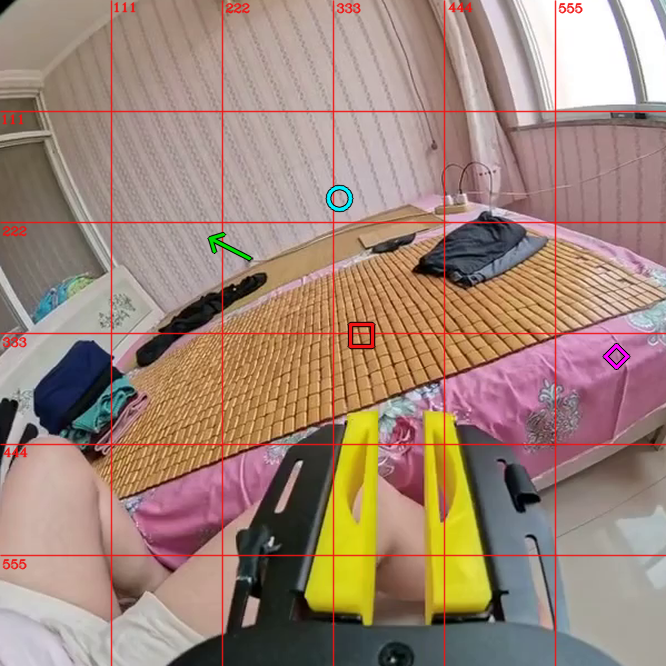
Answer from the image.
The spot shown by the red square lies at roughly 0.68 meters from the camera.
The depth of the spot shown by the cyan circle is 2.07 meters.
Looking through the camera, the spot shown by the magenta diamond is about 0.36 meters away.
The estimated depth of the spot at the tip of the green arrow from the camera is 2.15 meters.
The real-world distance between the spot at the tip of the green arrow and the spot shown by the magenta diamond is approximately 2.32 meters.
